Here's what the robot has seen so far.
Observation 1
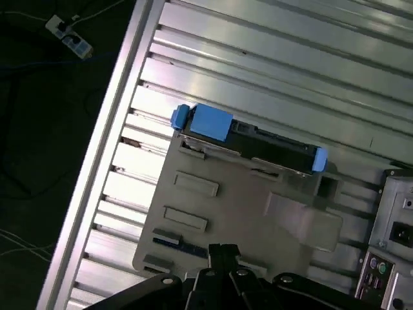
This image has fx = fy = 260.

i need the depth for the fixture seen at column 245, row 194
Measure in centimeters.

approximately 32.8 centimeters

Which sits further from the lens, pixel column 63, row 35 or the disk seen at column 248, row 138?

pixel column 63, row 35

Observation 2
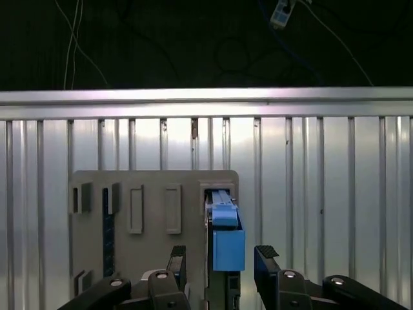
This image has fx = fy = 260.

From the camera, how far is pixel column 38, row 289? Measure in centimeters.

approximately 32.6 centimeters

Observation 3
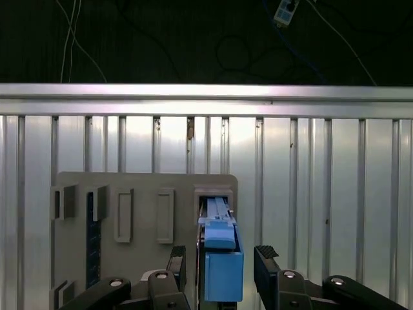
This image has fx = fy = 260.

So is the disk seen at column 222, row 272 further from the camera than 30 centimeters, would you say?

no

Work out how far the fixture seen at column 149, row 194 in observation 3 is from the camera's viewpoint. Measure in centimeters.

approximately 28.9 centimeters

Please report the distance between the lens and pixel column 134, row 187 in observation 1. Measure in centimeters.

approximately 33.7 centimeters

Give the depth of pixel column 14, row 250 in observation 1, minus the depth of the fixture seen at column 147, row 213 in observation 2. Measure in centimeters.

85.6 centimeters

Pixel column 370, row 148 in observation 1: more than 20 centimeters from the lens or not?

yes

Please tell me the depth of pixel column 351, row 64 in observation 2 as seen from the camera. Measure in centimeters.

approximately 116.1 centimeters

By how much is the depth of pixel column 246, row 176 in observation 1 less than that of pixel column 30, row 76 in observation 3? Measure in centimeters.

83.7 centimeters

